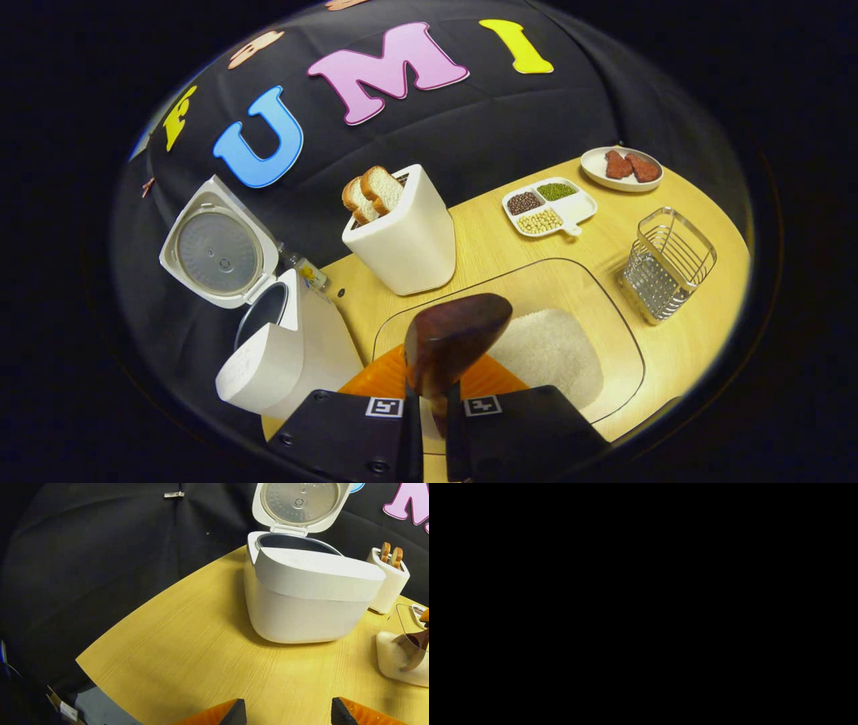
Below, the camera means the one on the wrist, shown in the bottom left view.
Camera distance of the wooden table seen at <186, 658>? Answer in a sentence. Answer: The distance between the lens and the wooden table seen at <186, 658> is 33.2 centimetres.
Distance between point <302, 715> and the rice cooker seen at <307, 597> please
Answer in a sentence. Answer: The straight-line distance between point <302, 715> and the rice cooker seen at <307, 597> is 20.3 centimetres.
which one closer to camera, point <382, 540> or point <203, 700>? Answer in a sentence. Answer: Of the two, point <382, 540> and point <203, 700>, the one nearest the camera is point <203, 700>.
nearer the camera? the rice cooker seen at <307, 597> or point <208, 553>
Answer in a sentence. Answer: For the rice cooker seen at <307, 597> versus point <208, 553>, closer to the camera is the rice cooker seen at <307, 597>.
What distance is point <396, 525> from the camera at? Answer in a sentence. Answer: The z-distance from the camera to point <396, 525> is 44.7 centimetres.
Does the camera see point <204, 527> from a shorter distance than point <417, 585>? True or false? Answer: false
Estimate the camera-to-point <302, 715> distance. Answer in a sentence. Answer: The range from the camera to point <302, 715> is 22.7 centimetres.
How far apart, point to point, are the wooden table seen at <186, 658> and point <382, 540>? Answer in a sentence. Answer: The distance from the wooden table seen at <186, 658> to point <382, 540> is 79.2 centimetres.
